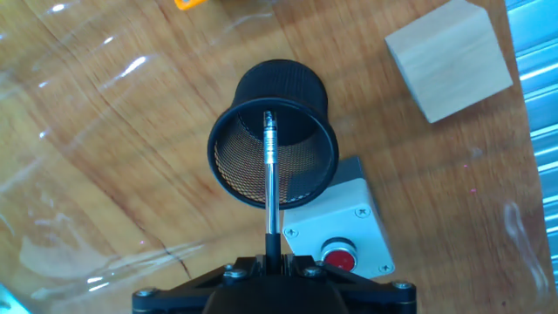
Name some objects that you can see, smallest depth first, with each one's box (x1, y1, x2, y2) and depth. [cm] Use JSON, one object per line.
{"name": "wooden block", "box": [385, 0, 513, 123], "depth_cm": 26.5}
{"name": "black mesh pen holder", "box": [208, 60, 338, 209], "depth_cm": 34.5}

